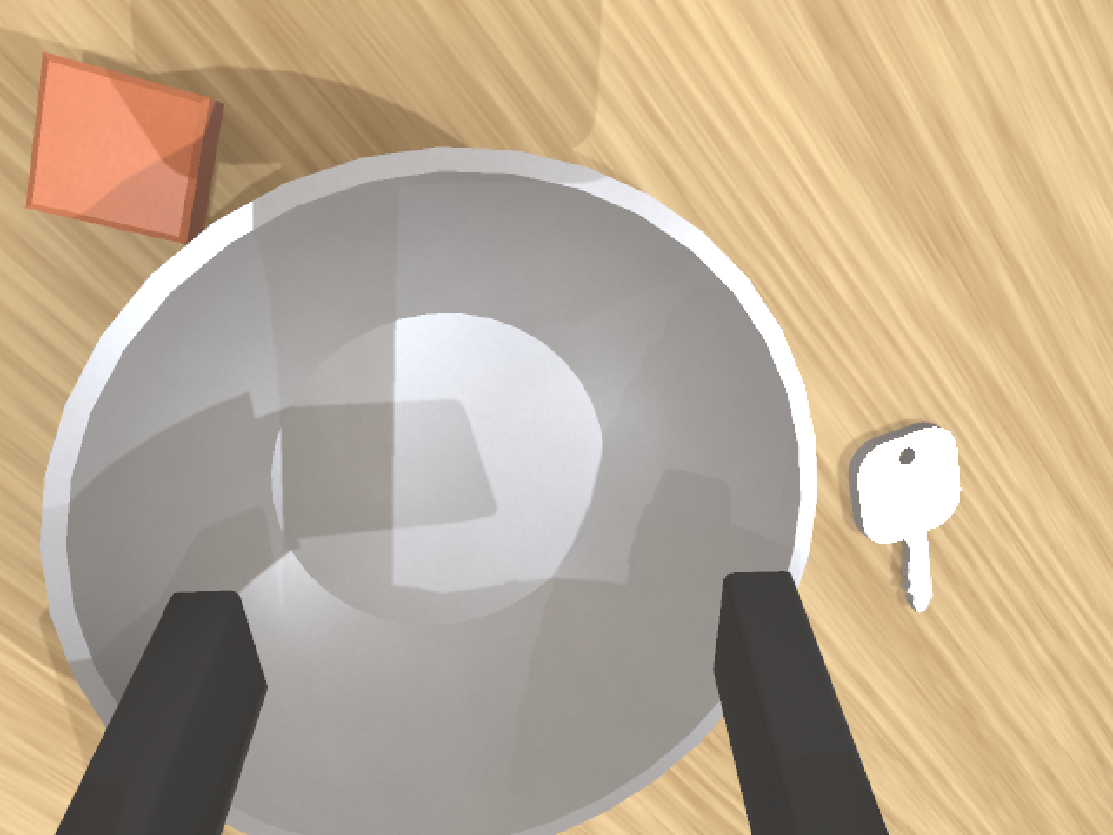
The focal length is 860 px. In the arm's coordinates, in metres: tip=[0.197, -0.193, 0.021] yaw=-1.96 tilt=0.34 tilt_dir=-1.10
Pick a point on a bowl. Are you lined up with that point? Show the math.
Bowl: at (437, 486)
Spot straight below the gripper: (455, 532)
Gap right in the image ≈ -0.003 m
Gap up in the image ≈ 0.010 m
Image right, in the arm's axes = (cos(yaw), sin(yaw)) = (cos(-1.96), sin(-1.96)) = (-0.379, -0.925)
Image up, in the arm's axes = (-sin(yaw), cos(yaw)) = (0.925, -0.379)
Move = gap right × image right + gap up × image up = -0.003 × (-0.379, -0.925) + 0.010 × (0.925, -0.379) = (0.010, -0.001) m
New position = tip + move = (0.197, -0.193) + (0.010, -0.001) = (0.207, -0.194) m
Distance to move = √(0.010² + (-0.001)²) = 0.010 m
Lined up (within 0.02 m)? 0.010 < 0.02, so yes
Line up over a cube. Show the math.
Cube: at (122, 150)
Spot straight below the gripper: (455, 532)
Gap right in the image ≈ -0.042 m
Gap up in the image ≈ 0.069 m
Image right, in the arm's axes = (cos(yaw), sin(yaw)) = (cos(-1.96), sin(-1.96)) = (-0.379, -0.925)
Image up, in the arm's axes = (-sin(yaw), cos(yaw)) = (0.925, -0.379)
Move = gap right × image right + gap up × image up = -0.042 × (-0.379, -0.925) + 0.069 × (0.925, -0.379) = (0.080, 0.013) m
New position = tip + move = (0.197, -0.193) + (0.080, 0.013) = (0.277, -0.180) m
Distance to move = √(0.080² + 0.013²) = 0.081 m
Lined up to begin with (within 0.02 m)? 0.081 ≥ 0.02, so no
